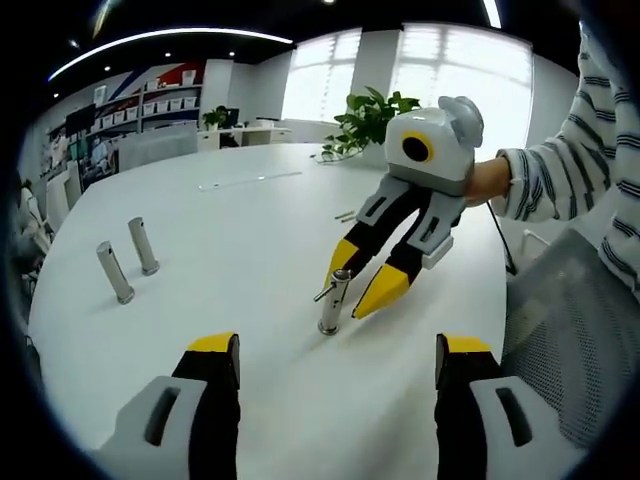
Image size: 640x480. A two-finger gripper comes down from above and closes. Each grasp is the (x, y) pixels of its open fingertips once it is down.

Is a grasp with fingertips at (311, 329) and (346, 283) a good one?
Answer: Yes

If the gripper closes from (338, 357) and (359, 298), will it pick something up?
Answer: No

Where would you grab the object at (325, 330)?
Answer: [[320, 279], [343, 333]]

